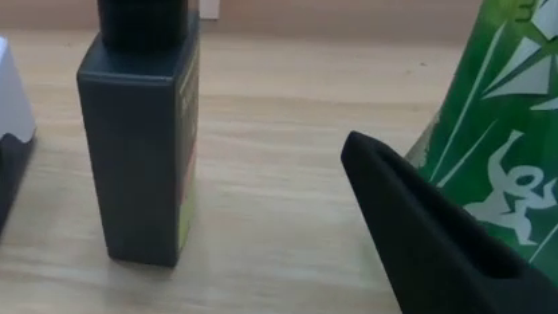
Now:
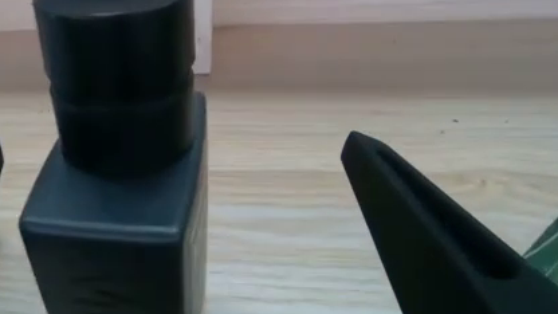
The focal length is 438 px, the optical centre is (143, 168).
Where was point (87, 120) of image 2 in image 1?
[121, 13]
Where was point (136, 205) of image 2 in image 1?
[148, 67]
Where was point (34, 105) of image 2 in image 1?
[62, 39]
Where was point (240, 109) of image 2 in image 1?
[242, 48]
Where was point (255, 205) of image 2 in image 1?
[244, 121]
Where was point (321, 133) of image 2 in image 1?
[307, 69]
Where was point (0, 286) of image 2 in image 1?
[41, 169]
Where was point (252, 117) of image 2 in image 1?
[251, 55]
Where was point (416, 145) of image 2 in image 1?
[386, 81]
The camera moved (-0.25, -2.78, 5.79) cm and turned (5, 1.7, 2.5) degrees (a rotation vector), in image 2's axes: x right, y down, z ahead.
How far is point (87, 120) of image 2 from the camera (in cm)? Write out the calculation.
In image 1: (121, 13)
Lens distortion: small
With the camera's turn undone = (121, 13) rotated by (-5, -1.7, -2.5) degrees = (103, 56)
Parallax in y = 56 - 120 = -64 px
Pixels from centre = 56 - 168 = -112 px
Depth = (focal length * move down - pixels from centre * move ahead) / parallax = (438 * (-2.78) - (-112) * 5.79) / (-64) = (-1217.64 - (-648.48)) / (-64) = -569.16 / (-64) = 8.9 cm
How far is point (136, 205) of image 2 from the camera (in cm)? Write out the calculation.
In image 1: (148, 67)
Lens distortion: small
With the camera's turn undone = (148, 67) rotated by (-5, -1.7, -2.5) degrees = (132, 107)
Parallax in y = 107 - 205 = -98 px
Pixels from centre = 107 - 168 = -61 px
Depth = (focal length * move down - pixels from centre * move ahead) / parallax = (438 * (-2.78) - (-61) * 5.79) / (-98) = (-1217.64 - (-353.19)) / (-98) = -864.45 / (-98) = 8.8 cm
